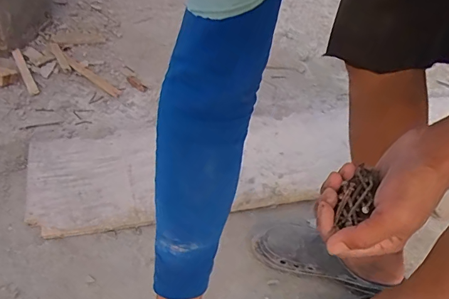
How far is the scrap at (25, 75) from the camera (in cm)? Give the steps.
Edges: (14, 49), (35, 95)
Actual size: about 15.2 cm
Size in pixels = sqrt((35 - 14)^2 + (95 - 49)^2) = 51 px
Focal length: about 400 px
Distance = focal length * actual size / size in pixels = 400 * 15.2 / 51 = 119.2 cm
